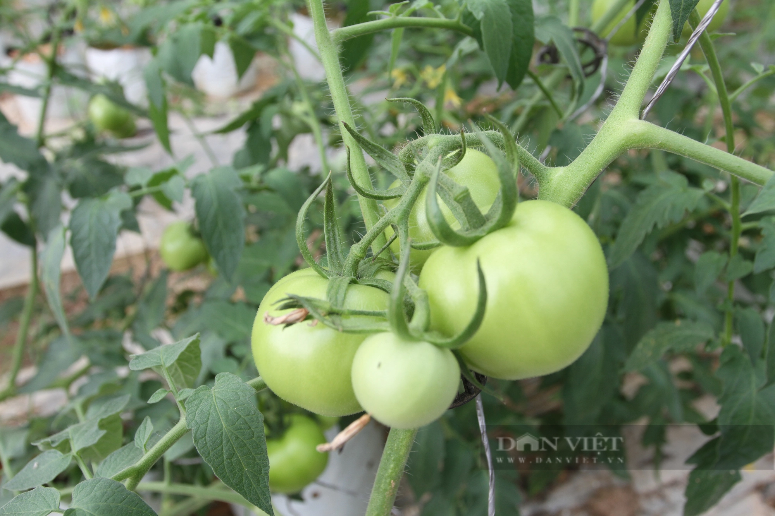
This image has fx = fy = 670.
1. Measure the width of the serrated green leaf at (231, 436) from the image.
2.7 cm.
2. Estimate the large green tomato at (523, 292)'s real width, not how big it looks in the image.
6.1 cm.
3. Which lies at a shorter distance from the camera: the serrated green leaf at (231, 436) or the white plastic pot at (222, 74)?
The serrated green leaf.
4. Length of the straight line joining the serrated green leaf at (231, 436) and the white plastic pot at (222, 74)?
156.7 cm.
